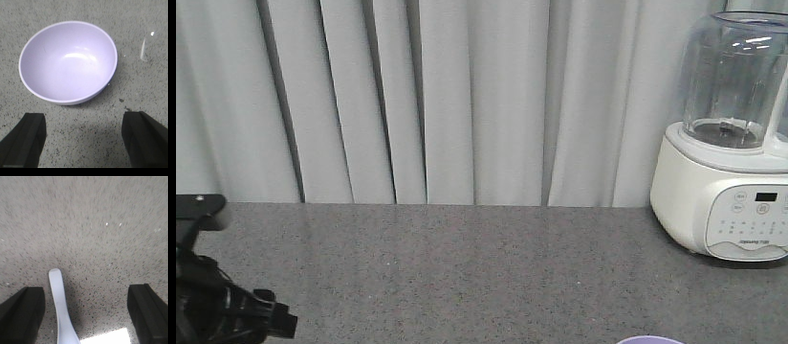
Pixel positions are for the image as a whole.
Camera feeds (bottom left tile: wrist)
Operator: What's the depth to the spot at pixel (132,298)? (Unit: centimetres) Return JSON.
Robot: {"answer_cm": 10}
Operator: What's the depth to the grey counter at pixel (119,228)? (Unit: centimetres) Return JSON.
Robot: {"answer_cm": 30}
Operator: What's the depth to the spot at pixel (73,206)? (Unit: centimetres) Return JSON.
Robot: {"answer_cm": 31}
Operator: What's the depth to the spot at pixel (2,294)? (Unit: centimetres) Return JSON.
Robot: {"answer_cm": 25}
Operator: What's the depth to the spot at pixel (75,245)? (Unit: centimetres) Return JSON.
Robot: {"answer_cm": 28}
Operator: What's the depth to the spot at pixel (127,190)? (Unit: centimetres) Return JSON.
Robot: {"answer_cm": 33}
